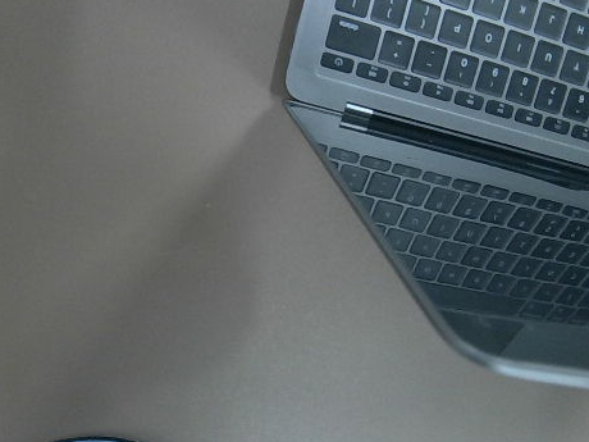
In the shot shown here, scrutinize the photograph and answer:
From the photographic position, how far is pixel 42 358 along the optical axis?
0.974 feet

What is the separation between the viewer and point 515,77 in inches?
12.70

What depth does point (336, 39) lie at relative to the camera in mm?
295

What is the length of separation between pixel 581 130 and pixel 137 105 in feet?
0.80

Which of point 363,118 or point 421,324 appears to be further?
point 421,324

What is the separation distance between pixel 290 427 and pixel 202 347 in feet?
0.24

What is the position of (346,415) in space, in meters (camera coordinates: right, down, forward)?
(0.030, 0.114, 0.349)

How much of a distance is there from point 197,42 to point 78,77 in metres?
0.06

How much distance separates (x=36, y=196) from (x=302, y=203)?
5.19 inches

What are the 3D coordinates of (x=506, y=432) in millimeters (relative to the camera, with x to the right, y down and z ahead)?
(135, 134, 381)

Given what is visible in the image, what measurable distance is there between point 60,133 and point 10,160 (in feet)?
0.09

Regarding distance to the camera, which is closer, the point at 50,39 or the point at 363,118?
the point at 50,39

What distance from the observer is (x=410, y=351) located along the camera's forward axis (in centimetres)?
35.1

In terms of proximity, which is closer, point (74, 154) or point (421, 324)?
point (74, 154)

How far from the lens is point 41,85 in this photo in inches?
10.70

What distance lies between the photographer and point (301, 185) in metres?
0.31

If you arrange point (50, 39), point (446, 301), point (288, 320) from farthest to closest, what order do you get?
point (288, 320)
point (50, 39)
point (446, 301)

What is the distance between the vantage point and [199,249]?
0.31 meters

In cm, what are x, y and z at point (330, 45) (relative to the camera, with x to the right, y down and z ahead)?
(1.8, -8.6, 29.4)

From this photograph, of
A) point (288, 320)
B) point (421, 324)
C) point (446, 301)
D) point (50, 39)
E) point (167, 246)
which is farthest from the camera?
point (421, 324)

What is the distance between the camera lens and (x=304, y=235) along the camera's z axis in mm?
319

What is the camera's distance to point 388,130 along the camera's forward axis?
12.31 inches

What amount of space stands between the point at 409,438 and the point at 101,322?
0.644 feet
